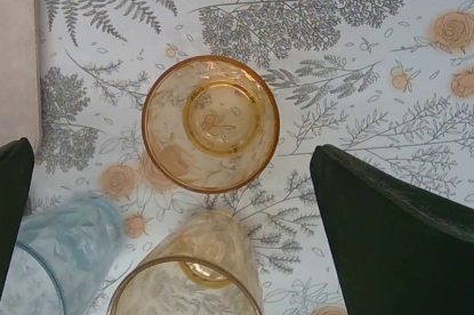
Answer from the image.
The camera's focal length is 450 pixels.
(1) Taking x as the pixel column, increasing rightward, which object would argmax over x return: the blue tumbler located at 54,281 or the amber tumbler located at 210,122?
Solution: the amber tumbler
(2) If the gripper always grabs whichever remaining object is closest to the camera, would it grab the blue tumbler located at 54,281 later than the amber tumbler located at 210,122?
Solution: no
(3) Suppose the amber tumbler located at 210,122 and the blue tumbler located at 54,281 swapped spots. In the image, which side of the amber tumbler located at 210,122 would the blue tumbler located at 54,281 then be on: left or right?
Solution: right
(4) Is the sign of range_to(the amber tumbler located at 210,122) minus range_to(the blue tumbler located at 54,281) negative or positive?
Solution: positive
